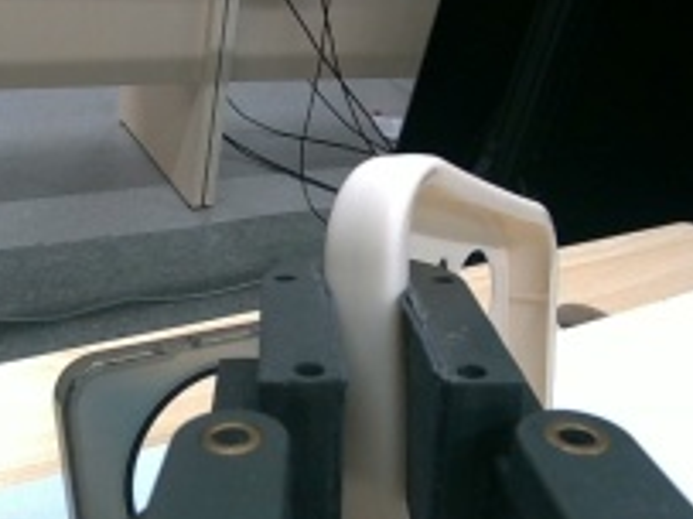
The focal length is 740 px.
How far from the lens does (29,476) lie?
1.054 ft

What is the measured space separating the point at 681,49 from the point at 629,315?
92.5 centimetres

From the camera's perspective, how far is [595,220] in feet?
4.728

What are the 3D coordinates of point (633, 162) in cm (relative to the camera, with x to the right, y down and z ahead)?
(50.9, -17.3, 136.2)

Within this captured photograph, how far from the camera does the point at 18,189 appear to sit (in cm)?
175.7

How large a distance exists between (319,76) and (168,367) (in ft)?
5.427

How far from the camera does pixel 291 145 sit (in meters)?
2.238

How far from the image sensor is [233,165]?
80.97 inches

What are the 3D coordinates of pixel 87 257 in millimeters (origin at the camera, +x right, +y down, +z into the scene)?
(-564, -4, 1571)

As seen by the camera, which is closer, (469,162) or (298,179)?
(469,162)

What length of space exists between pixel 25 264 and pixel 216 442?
1.588 metres

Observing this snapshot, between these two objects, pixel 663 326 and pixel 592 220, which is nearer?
pixel 663 326

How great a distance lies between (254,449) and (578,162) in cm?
147.1

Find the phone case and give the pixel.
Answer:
(438, 227)

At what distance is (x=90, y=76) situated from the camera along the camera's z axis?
4.954 ft

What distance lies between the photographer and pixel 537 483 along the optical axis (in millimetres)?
67

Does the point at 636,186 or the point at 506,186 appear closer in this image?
the point at 636,186

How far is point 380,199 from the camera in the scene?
0.366 ft
